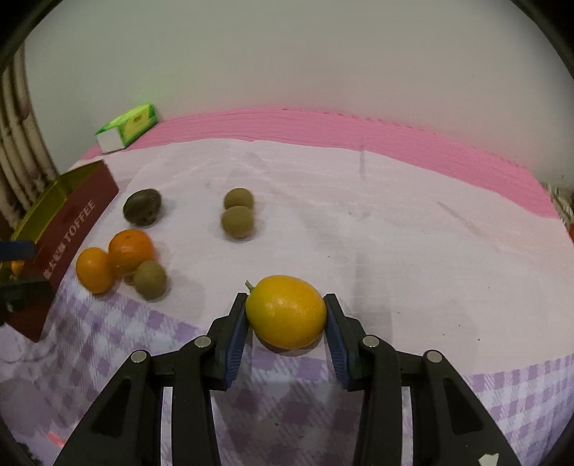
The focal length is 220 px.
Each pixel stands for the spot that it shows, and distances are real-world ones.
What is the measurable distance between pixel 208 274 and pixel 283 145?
0.642ft

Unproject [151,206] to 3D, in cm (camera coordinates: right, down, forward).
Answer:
(-12.1, -3.3, 17.2)

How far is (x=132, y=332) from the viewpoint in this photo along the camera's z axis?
11.5 centimetres

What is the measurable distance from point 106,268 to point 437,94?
0.515m

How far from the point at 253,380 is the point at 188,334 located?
0.159 ft

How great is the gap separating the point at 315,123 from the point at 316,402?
0.353 m

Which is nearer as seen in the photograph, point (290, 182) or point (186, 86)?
point (290, 182)

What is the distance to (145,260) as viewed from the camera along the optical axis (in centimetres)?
13.5

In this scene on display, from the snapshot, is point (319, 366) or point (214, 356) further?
point (319, 366)

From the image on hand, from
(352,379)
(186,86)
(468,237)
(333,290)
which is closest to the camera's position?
(352,379)

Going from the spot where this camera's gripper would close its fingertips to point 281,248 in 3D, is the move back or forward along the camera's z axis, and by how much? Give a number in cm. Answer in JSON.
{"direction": "forward", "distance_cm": 2.8}

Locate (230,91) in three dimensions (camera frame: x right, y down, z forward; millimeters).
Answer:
(-109, -301, 354)

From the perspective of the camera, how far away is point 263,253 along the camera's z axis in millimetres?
156

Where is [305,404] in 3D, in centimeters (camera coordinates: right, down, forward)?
(1.0, 8.4, 9.2)

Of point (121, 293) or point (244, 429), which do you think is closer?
point (244, 429)

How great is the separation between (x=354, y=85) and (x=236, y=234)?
13.51 inches

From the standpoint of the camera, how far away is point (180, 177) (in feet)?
0.755

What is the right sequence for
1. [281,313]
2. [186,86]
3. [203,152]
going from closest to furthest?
[281,313], [203,152], [186,86]

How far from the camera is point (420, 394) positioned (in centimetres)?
5.4

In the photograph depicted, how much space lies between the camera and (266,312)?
96 mm

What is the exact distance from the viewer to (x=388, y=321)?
118mm

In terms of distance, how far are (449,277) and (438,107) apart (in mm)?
347

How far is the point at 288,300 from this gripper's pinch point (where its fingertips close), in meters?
0.035

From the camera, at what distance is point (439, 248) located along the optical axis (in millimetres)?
150

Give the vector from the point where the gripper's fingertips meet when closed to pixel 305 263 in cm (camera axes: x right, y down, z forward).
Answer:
(1.3, -2.3, 2.0)

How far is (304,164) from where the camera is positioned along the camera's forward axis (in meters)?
0.231

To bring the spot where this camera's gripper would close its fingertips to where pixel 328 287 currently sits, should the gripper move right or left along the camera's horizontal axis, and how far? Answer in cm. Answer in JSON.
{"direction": "right", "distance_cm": 2.6}
